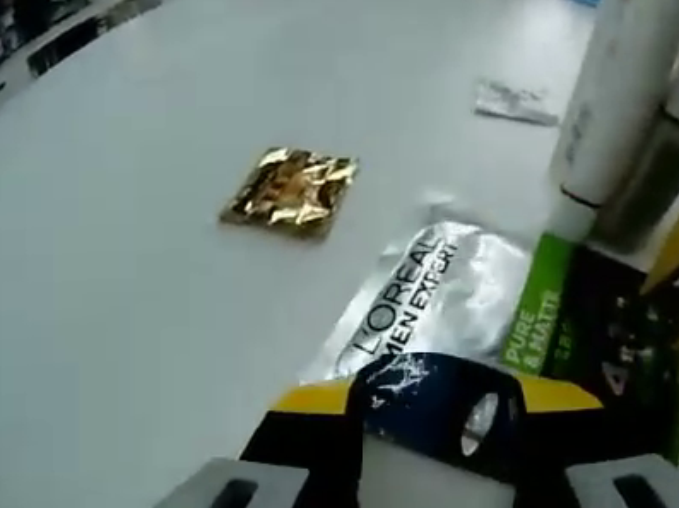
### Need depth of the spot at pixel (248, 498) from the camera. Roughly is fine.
Its depth is about 2 inches.

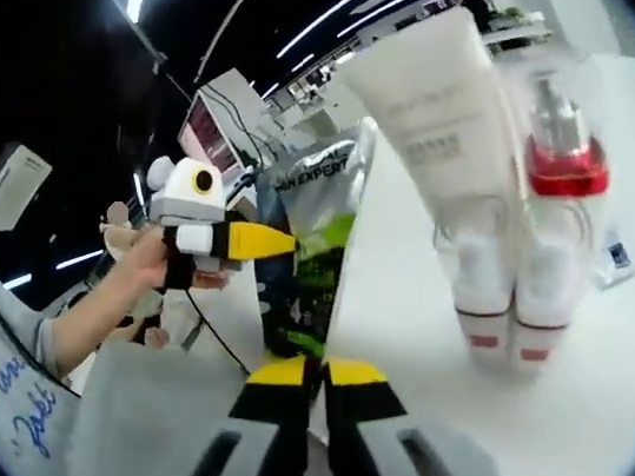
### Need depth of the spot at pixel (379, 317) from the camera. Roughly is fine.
Its depth is about 9 inches.

